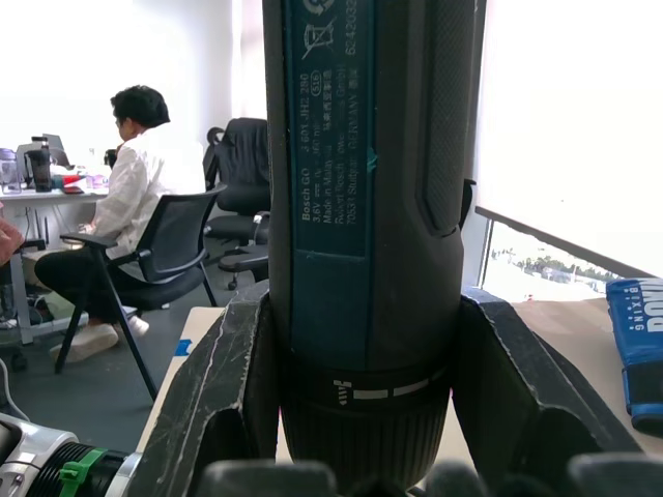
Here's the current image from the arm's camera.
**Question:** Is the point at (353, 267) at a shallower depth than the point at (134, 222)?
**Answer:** Yes

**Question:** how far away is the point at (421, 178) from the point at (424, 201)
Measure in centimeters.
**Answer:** About 0.4 centimeters

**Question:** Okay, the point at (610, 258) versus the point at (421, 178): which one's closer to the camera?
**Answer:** The point at (421, 178)

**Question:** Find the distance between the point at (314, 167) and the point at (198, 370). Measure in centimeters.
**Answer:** About 3.7 centimeters

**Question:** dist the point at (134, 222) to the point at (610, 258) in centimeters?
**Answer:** About 149.8 centimeters

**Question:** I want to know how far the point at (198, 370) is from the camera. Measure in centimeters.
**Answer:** About 6.4 centimeters

